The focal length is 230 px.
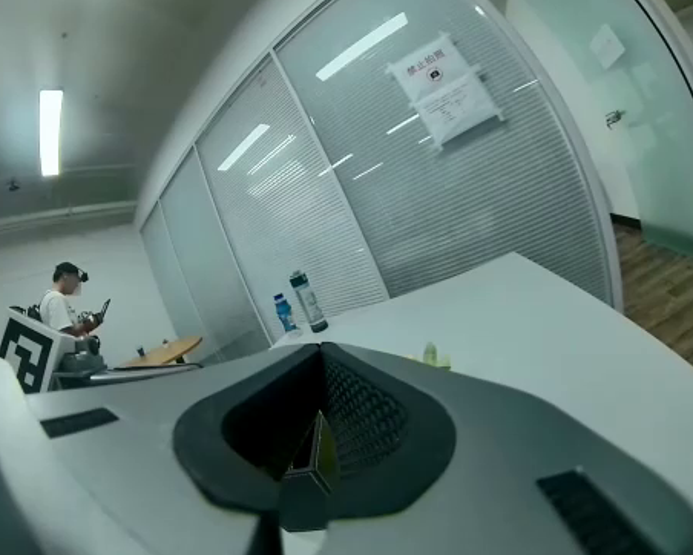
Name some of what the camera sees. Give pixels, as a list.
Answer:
- person (57, 305)

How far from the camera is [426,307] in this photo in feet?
2.39

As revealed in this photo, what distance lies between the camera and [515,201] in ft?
2.85

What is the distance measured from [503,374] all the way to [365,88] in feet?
4.17

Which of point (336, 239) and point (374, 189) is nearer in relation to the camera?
point (374, 189)

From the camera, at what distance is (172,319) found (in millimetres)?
2980

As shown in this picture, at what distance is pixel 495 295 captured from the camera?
58.2 cm

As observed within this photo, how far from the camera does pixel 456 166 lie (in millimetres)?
921

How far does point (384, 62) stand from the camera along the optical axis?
84.4 cm

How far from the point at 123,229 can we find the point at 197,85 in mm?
2764

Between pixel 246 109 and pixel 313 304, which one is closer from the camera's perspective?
pixel 313 304

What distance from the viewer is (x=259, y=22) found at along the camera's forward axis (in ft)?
3.23

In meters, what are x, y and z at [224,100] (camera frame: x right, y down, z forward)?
(-0.941, -1.351, 1.309)

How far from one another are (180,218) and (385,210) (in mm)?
2229

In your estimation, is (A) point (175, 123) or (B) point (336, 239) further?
(A) point (175, 123)

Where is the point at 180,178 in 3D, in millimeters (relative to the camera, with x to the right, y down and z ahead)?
(-1728, -970, 1887)

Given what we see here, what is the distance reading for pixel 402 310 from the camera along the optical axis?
2.624 feet

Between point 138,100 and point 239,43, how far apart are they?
6.506ft
